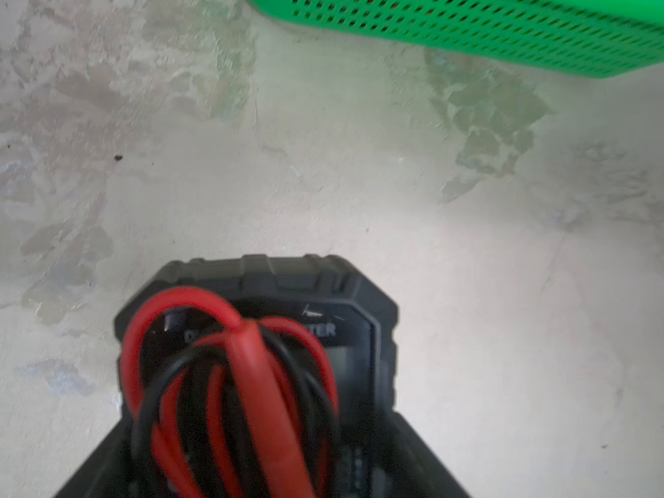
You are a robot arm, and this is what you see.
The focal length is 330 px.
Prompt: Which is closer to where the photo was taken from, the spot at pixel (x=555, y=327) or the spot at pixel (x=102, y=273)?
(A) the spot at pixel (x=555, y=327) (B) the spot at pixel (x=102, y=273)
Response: (B) the spot at pixel (x=102, y=273)

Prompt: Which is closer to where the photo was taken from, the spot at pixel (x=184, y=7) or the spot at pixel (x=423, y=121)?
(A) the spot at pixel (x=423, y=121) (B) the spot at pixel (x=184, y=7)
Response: (B) the spot at pixel (x=184, y=7)

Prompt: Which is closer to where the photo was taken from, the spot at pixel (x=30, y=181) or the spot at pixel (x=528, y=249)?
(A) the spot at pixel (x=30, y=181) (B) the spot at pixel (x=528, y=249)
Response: (A) the spot at pixel (x=30, y=181)

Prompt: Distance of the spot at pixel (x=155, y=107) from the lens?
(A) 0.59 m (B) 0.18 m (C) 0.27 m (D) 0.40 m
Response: (B) 0.18 m

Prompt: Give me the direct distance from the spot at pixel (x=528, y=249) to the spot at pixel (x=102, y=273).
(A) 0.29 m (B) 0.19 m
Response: (A) 0.29 m

